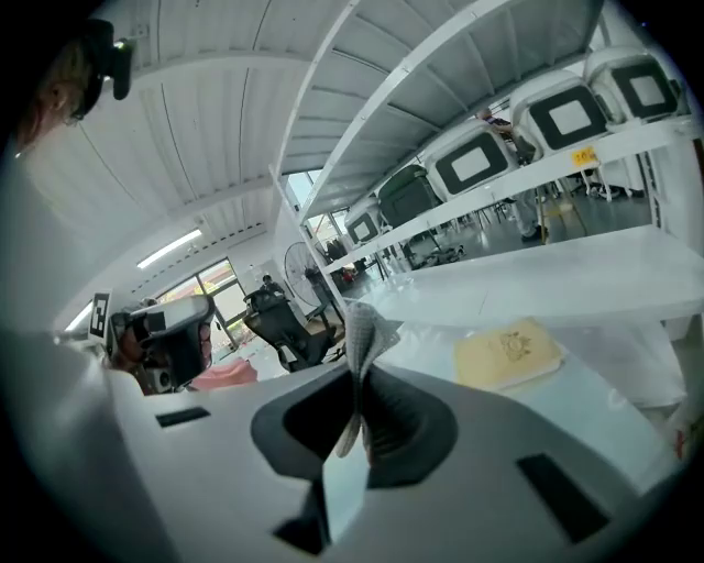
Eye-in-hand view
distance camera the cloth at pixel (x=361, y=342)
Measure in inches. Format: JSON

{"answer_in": 3.8}

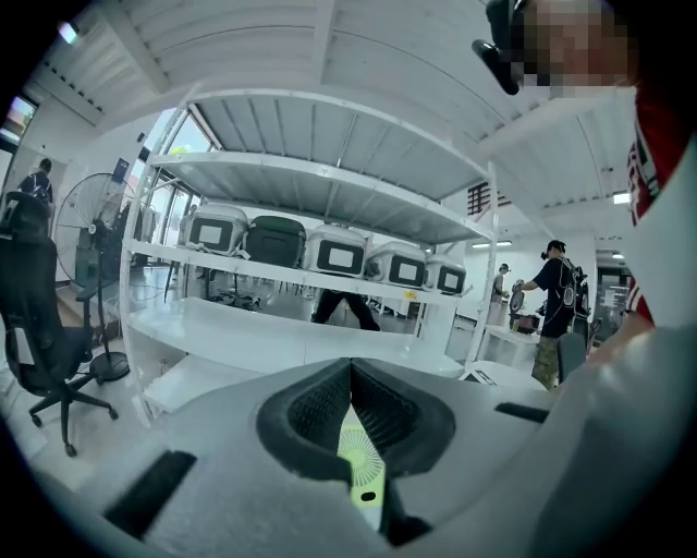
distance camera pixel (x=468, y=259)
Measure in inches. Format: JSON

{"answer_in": 161.0}

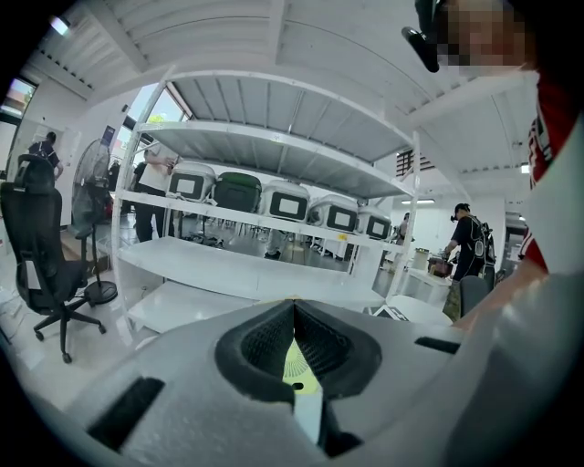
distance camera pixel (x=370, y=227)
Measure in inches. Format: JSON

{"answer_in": 35.9}

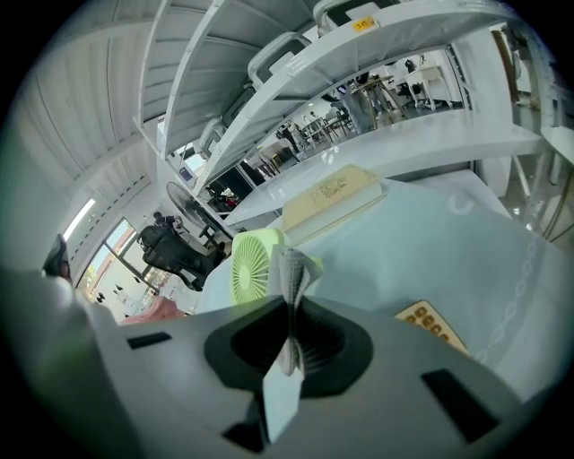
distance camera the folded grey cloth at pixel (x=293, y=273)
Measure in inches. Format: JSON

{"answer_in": 3.8}

